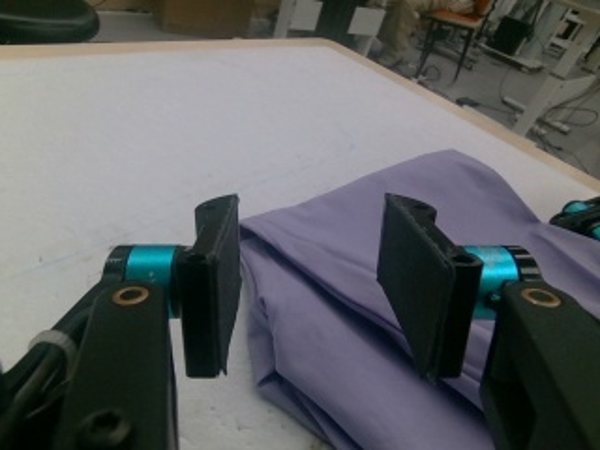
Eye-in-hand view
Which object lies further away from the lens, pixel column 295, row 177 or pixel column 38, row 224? pixel column 295, row 177
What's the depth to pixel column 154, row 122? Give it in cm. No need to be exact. 28
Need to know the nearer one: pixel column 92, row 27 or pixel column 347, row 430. pixel column 347, row 430
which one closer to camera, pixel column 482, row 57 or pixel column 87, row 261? pixel column 87, row 261
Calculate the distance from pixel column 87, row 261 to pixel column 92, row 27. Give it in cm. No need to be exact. 100
